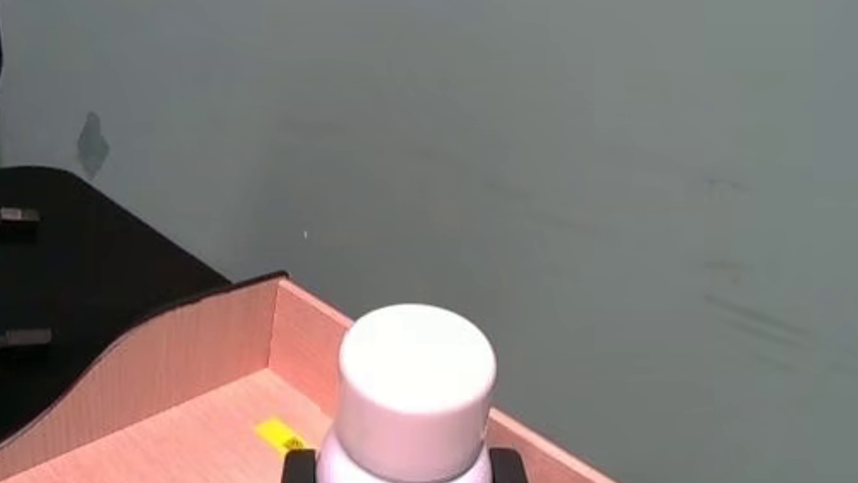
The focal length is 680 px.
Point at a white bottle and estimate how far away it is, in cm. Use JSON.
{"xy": [403, 458], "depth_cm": 13.5}
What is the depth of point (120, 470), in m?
0.279
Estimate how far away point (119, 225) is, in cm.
67.4
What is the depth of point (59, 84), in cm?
75.7
